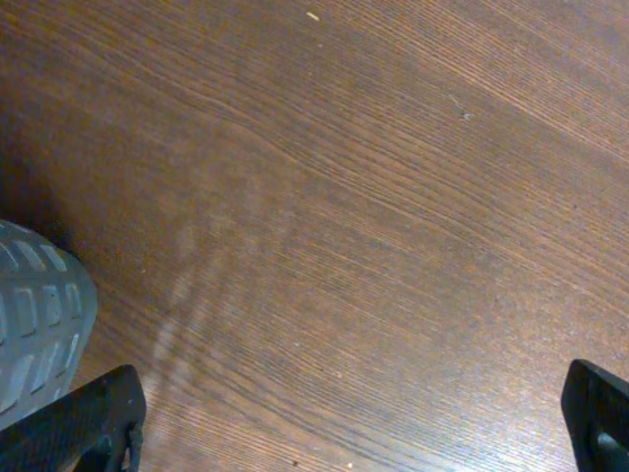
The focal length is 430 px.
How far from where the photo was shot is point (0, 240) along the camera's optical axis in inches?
8.34

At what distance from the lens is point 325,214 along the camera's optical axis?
29.1 cm

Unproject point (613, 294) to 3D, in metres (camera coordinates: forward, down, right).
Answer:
(0.288, 0.043, 0.218)

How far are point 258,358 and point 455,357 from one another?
135mm

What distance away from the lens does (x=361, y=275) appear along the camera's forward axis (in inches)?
11.42

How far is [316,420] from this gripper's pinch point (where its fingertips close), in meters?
0.21

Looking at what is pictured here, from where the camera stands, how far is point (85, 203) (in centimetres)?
29.3

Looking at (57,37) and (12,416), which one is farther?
(57,37)

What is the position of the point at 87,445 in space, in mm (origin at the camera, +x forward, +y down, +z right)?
(80, 38, -41)

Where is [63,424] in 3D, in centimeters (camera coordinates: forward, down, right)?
(7.5, 3.1, -4.1)

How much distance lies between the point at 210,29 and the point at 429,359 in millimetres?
271

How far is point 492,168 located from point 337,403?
195 millimetres

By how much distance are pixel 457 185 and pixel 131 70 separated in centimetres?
23.4

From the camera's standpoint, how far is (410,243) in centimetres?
29.0

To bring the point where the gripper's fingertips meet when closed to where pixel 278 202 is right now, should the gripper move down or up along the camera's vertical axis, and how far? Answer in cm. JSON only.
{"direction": "up", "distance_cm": 5.6}

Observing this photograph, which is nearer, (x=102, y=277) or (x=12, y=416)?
(x=12, y=416)

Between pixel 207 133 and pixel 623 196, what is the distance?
300mm

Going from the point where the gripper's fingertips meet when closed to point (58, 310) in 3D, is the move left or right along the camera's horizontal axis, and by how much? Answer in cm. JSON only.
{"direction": "left", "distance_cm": 13.7}

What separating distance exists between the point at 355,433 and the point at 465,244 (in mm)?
150

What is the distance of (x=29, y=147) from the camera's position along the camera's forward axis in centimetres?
29.4

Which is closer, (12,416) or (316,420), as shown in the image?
(12,416)

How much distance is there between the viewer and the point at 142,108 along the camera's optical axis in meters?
0.29

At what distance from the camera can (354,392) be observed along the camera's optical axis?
0.29 m

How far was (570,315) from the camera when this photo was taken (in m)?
0.29

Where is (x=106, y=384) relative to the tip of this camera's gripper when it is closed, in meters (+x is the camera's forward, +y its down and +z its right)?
(-0.009, -0.005, -0.049)
